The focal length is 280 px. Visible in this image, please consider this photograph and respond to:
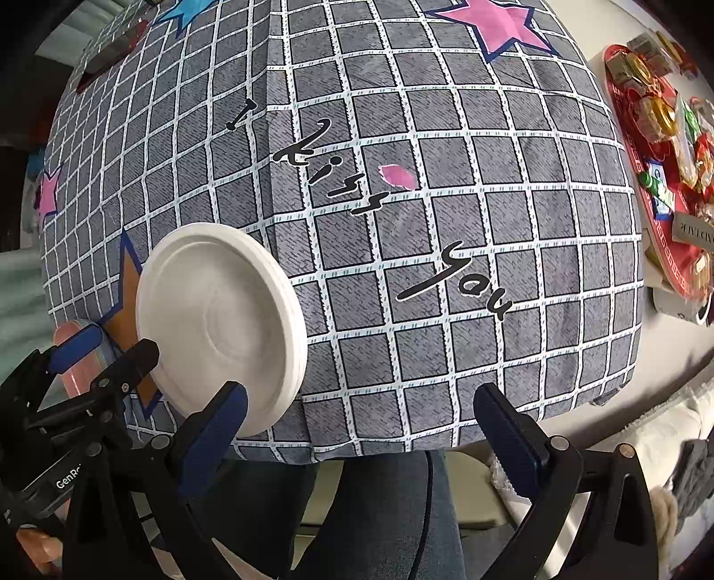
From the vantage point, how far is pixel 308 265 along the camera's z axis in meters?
0.325

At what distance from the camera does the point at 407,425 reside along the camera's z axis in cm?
34.3

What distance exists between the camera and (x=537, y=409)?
12.83 inches
